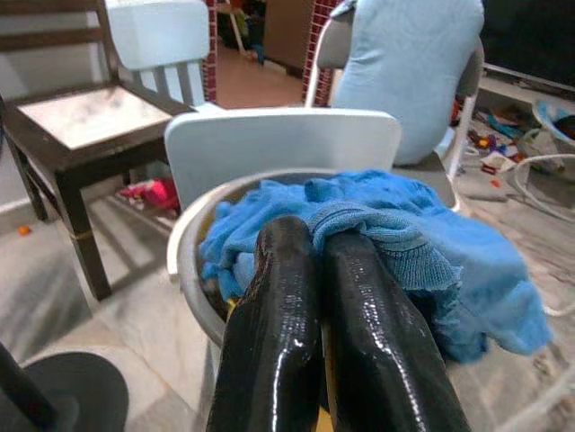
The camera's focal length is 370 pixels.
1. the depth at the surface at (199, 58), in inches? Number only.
52.9
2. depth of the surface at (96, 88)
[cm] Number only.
105.3
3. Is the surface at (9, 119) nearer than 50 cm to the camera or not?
Nope
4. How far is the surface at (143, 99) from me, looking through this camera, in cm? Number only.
103.7
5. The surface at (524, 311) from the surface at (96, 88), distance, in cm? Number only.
117.3
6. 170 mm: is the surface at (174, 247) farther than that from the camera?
Yep
